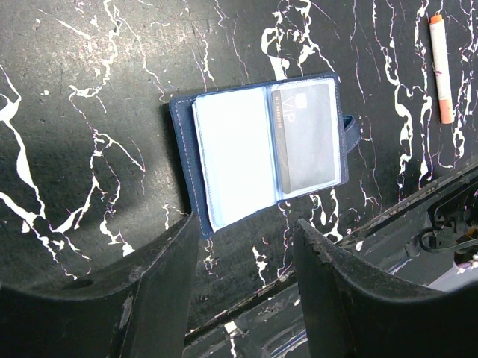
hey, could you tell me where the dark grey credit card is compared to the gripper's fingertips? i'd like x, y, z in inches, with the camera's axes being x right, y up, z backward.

2.0, 1.7, -4.9

